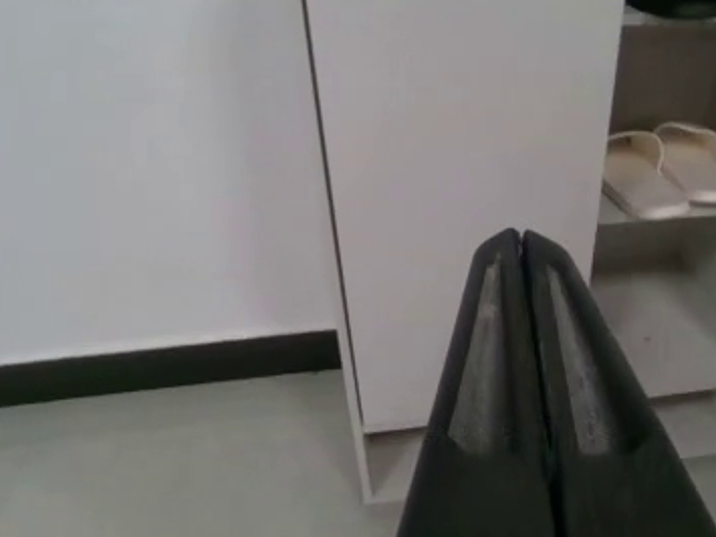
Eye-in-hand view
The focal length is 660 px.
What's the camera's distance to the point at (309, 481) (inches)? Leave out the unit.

35.3

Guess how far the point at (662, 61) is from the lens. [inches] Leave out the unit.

32.6

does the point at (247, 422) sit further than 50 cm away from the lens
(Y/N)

Y

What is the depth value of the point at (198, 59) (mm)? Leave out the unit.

802

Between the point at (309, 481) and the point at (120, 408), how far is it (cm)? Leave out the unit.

32.1

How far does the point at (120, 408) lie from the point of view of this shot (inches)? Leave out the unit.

40.5

